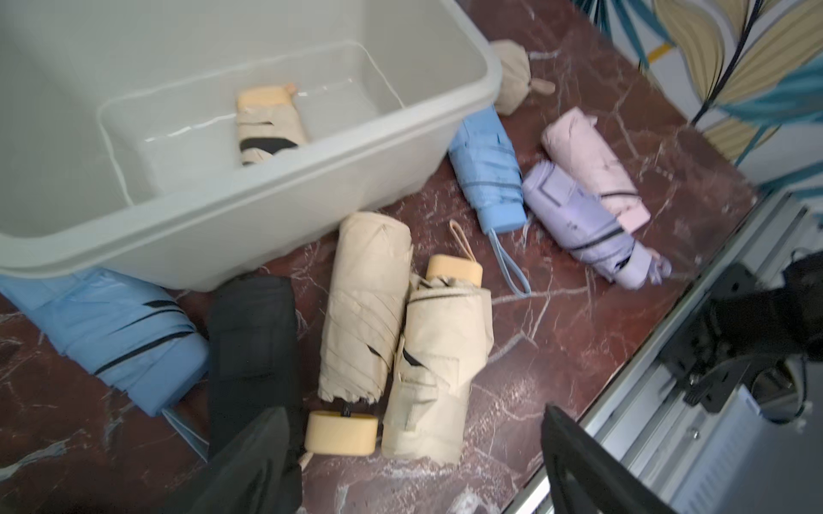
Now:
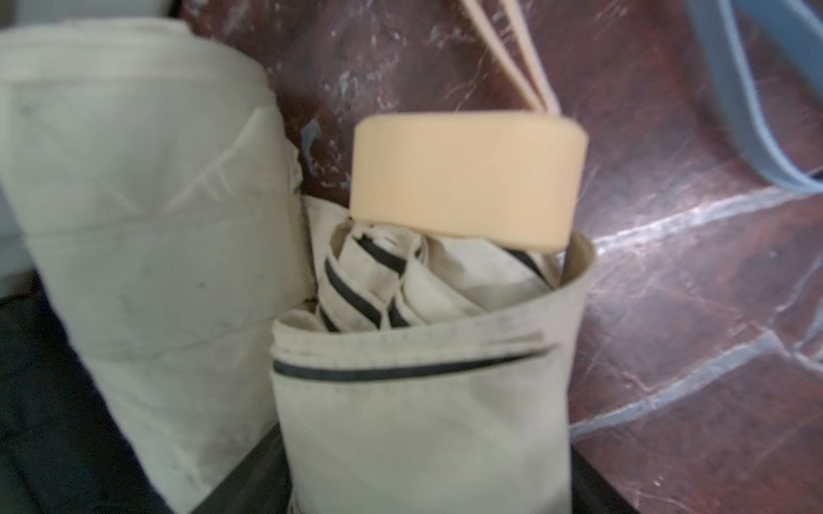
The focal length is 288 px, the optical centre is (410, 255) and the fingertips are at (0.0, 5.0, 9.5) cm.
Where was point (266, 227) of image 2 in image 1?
[408, 273]
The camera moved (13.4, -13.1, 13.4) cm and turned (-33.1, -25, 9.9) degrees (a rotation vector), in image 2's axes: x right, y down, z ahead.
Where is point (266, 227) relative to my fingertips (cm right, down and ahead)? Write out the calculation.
Same point in image 1: (408, 273)
Lens distortion: small
Corrected for the turn = (408, 273) rotated by (33.1, 25, -9.9) degrees = (543, 68)
Disparity in x = 543 - 266 = 277 px
Pixels from centre = 543 - 410 = 133 px
Depth = (focal length * move right - pixels from centre * move ahead) / disparity = (288 * 13.4 - 133 * 13.4) / 277 = (3859.2 - 1782.2) / 277 = 2077 / 277 = 7.5 cm
Right of the camera = (x - centre x) * depth / focal length = (266 - 410) * 7.5 / 288 = -3.8 cm
Down from the camera = (y - centre y) * depth / focal length = (227 - 255) * 7.5 / 288 = -0.7 cm
Offset = (right, down, depth) - fingertips = (-3.8, -0.7, 7.5) - (0.0, 5.0, 9.5) = (-3.8, -5.7, -2.0) cm
Between the fingers? no
